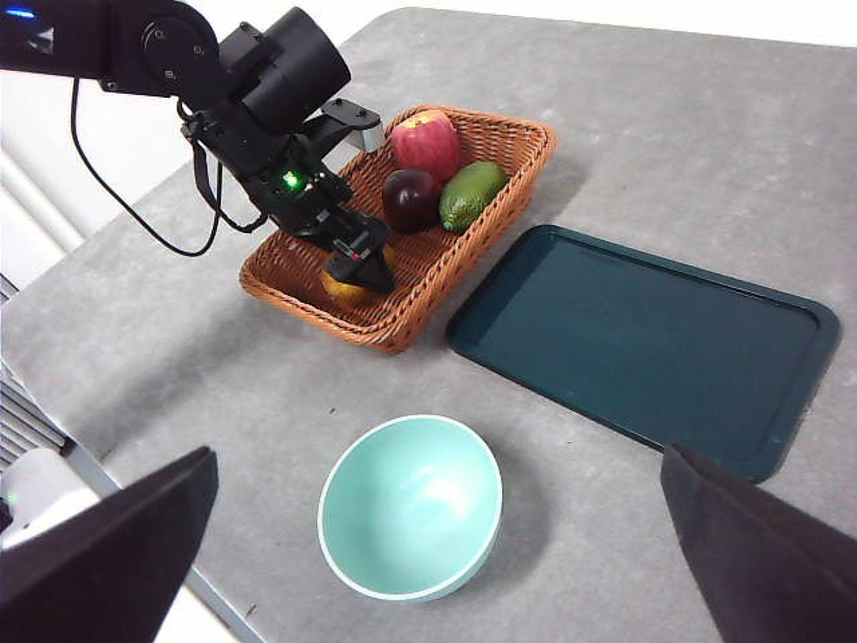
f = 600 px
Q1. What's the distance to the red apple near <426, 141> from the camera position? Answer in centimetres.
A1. 59.6 cm

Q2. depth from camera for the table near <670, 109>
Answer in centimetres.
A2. 65.3 cm

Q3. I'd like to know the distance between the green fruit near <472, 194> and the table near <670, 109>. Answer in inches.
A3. 10.5 in

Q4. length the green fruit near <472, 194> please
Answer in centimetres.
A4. 7.5 cm

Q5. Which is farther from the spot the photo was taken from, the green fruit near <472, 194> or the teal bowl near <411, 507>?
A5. the green fruit

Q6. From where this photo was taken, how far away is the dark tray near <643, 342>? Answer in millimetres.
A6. 471 mm

